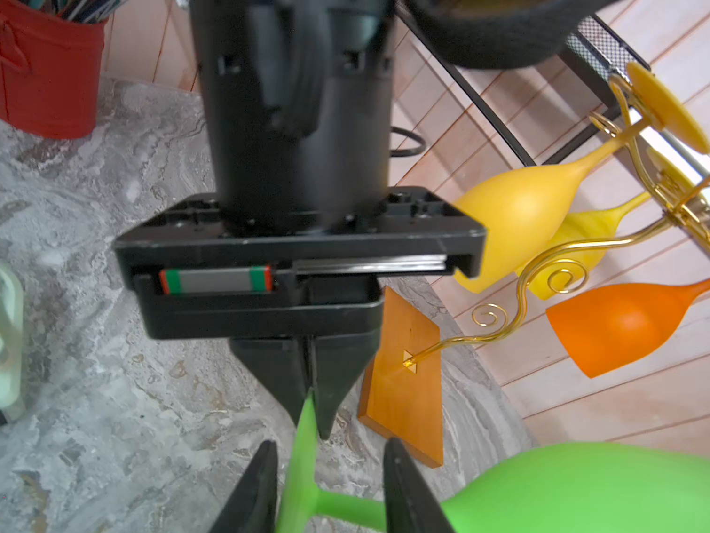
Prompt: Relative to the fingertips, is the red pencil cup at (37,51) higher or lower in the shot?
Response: higher

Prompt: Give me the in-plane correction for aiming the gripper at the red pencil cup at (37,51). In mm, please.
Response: left 258 mm, then up 130 mm

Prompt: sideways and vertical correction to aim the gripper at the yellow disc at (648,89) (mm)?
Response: right 197 mm, then up 99 mm

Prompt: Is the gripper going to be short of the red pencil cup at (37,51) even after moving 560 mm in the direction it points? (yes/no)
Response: no

